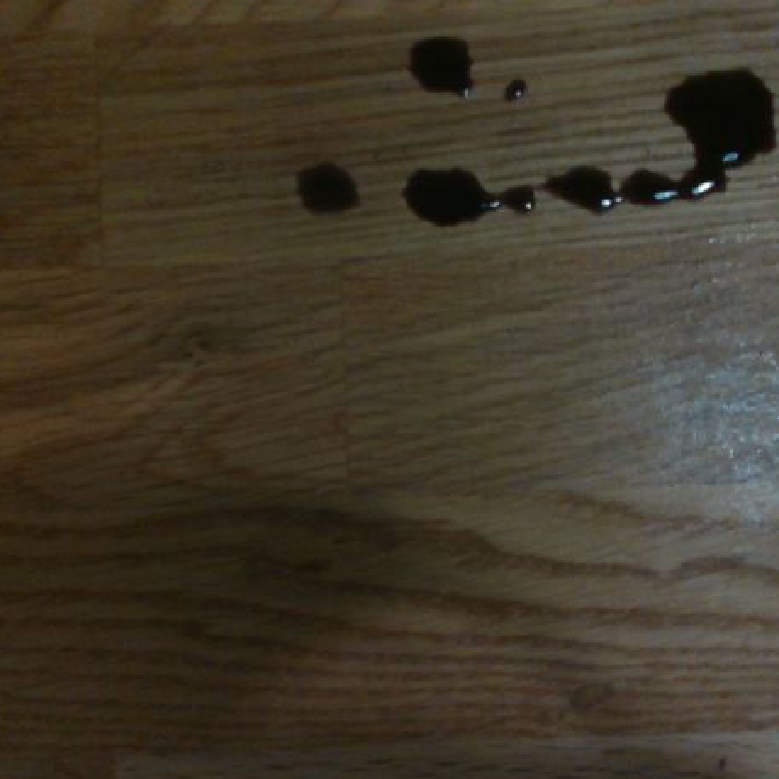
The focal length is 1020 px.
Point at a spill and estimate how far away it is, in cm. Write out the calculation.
Pixel: (722, 117)
Opposite edges: (700, 75), (754, 155)
Span in pixels = √((754 − 700)² + (155 − 75)²) = 97 px
Real span ≈ 2.0 cm
Depth = focal length × real span / span in pixels = 1020 × 2.0 / 97 = 21.0 cm
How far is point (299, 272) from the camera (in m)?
0.207
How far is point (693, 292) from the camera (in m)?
0.207
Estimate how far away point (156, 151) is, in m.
0.208
